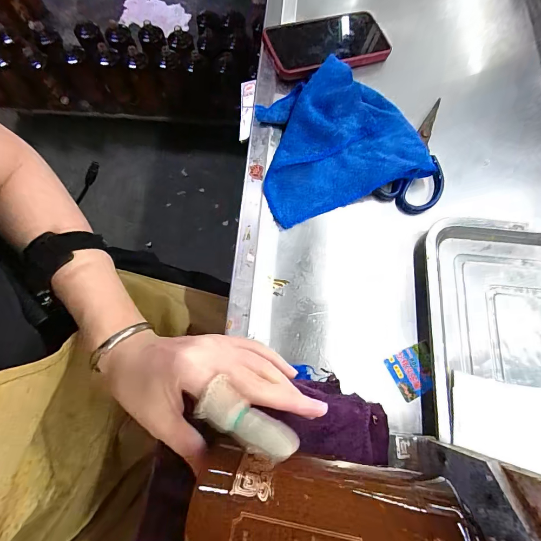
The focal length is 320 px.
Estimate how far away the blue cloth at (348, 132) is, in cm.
38.0
